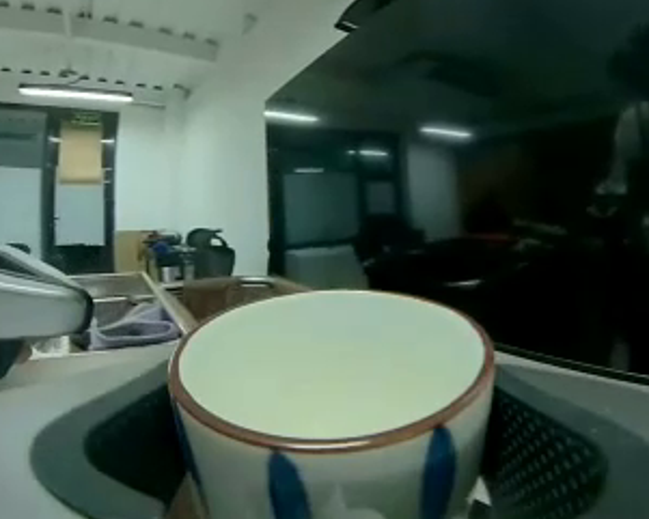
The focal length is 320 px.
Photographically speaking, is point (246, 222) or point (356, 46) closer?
point (356, 46)

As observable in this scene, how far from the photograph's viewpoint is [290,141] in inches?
40.36

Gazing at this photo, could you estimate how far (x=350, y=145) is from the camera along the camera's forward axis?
2.478 feet

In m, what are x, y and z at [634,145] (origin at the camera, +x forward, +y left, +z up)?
(0.277, -0.372, 0.120)

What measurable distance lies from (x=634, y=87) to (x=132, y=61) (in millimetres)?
3956

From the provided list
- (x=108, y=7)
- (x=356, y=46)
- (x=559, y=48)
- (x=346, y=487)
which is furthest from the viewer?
(x=108, y=7)

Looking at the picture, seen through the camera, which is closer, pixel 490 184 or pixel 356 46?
pixel 490 184

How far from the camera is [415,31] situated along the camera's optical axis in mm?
523

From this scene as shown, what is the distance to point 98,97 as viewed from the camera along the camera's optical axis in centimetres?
261.8

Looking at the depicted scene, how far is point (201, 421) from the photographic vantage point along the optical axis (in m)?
0.075

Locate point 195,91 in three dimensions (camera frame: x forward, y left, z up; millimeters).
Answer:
(3285, 1525, 1890)

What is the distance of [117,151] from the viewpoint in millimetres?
3541

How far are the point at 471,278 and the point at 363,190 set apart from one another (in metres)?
0.329

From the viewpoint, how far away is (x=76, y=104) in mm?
3198

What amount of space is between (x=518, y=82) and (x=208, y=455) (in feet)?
1.760

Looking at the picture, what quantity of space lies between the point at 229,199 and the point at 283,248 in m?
1.632

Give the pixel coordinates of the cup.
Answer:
[330, 386]

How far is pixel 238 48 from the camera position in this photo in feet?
7.695
